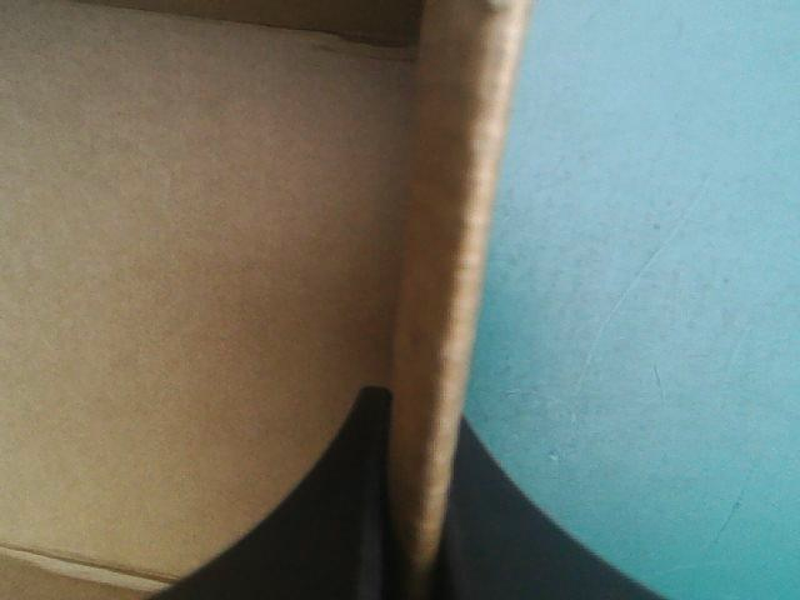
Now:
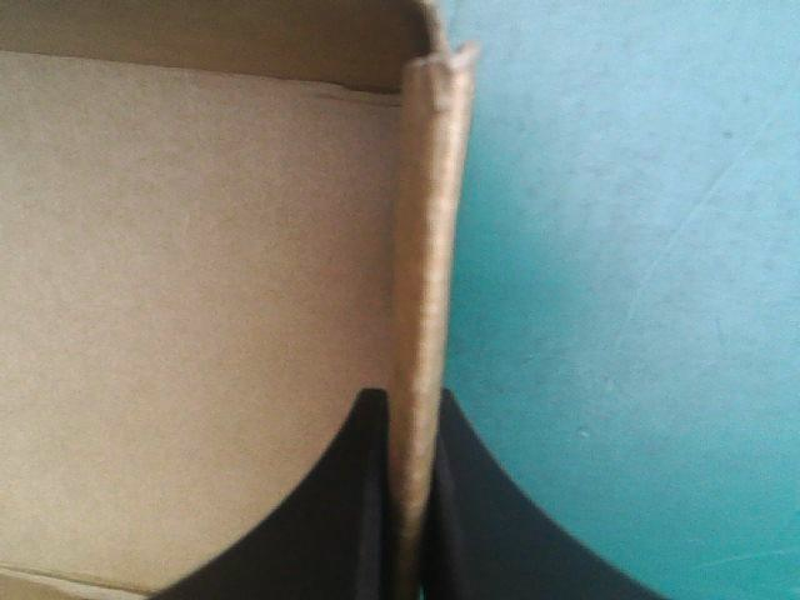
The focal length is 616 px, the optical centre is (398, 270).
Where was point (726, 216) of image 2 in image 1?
[658, 286]
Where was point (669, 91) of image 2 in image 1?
[614, 193]
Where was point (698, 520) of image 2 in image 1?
[644, 534]
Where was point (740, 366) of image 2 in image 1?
[673, 404]
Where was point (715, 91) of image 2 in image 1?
[647, 195]
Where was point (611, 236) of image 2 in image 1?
[573, 298]
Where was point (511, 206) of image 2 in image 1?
[498, 272]
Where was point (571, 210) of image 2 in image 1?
[543, 277]
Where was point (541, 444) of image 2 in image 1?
[519, 466]
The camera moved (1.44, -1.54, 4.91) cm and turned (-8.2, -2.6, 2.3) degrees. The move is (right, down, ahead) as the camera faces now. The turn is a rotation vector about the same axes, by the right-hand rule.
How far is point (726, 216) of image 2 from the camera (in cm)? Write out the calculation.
Match in image 1: (658, 286)
Lens distortion: small
With the camera's turn undone = (658, 286) rotated by (8.2, 2.6, -2.3) degrees = (692, 186)
Parallax in x = 692 − 726 = -34 px
Pixels from centre = 692 − 398 = 294 px
Depth = (focal length × move right − pixels from centre × move ahead) / parallax = (616 × 1.44 − 294 × 4.91) / (-34) = (887.04 − 1443.54) / (-34) = -556.5 / (-34) = 16.4 cm
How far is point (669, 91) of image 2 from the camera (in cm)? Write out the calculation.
Match in image 1: (614, 193)
Lens distortion: small
With the camera's turn undone = (614, 193) rotated by (8.2, 2.6, -2.3) degrees = (648, 89)
Parallax in x = 648 − 669 = -21 px
Pixels from centre = 648 − 398 = 250 px
Depth = (focal length × move right − pixels from centre × move ahead) / parallax = (616 × 1.44 − 250 × 4.91) / (-21) = (887.04 − 1227.5) / (-21) = -340.46 / (-21) = 16.2 cm
